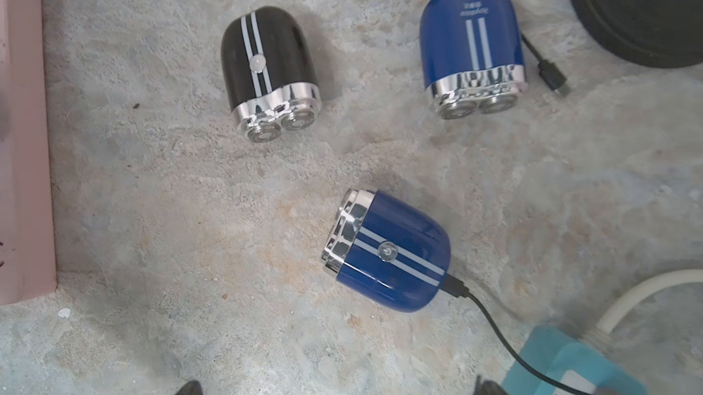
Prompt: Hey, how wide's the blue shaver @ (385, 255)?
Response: 68 mm

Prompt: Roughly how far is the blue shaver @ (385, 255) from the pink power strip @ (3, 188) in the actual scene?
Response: 247 mm

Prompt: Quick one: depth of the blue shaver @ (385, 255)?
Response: 187 mm

